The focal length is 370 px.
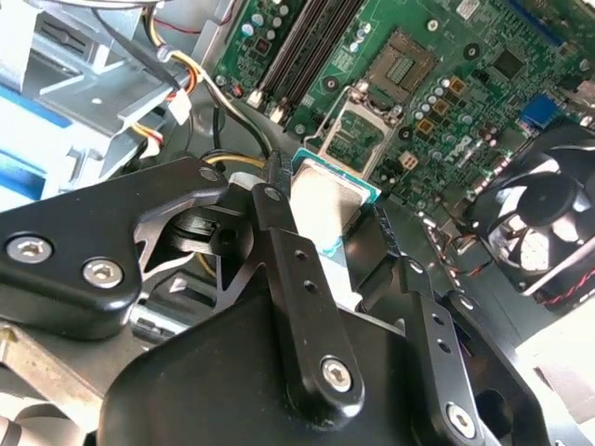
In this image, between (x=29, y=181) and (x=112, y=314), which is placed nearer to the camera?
(x=112, y=314)

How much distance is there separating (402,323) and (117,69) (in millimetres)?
210

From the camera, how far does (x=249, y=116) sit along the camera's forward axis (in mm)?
302

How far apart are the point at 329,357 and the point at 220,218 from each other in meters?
0.054

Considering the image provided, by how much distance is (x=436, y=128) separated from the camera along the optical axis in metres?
0.300

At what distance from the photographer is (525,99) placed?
0.941 ft

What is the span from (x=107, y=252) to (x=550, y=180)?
0.251 m

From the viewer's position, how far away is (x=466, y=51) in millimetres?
269

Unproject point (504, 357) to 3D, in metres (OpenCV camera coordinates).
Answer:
(0.058, 0.038, 0.101)

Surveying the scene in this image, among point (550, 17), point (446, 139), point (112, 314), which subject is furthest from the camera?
point (446, 139)

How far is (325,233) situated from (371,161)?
0.157 metres

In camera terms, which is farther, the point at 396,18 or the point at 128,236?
the point at 396,18

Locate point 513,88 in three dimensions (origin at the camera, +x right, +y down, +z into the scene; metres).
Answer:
(0.168, -0.102, 0.282)

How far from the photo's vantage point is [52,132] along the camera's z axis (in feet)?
0.481

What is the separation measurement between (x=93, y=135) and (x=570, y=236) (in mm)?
250

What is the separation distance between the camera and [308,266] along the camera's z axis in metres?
0.087

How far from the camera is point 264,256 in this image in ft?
0.295

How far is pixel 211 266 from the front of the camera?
28.2 centimetres

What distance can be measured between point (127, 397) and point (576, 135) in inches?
10.98

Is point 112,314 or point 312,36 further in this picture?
point 312,36

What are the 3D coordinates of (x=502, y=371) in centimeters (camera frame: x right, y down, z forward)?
(5.6, 4.1, 9.9)

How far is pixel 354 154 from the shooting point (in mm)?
313

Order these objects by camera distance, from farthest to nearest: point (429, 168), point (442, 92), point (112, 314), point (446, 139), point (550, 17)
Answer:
point (429, 168) → point (446, 139) → point (442, 92) → point (550, 17) → point (112, 314)
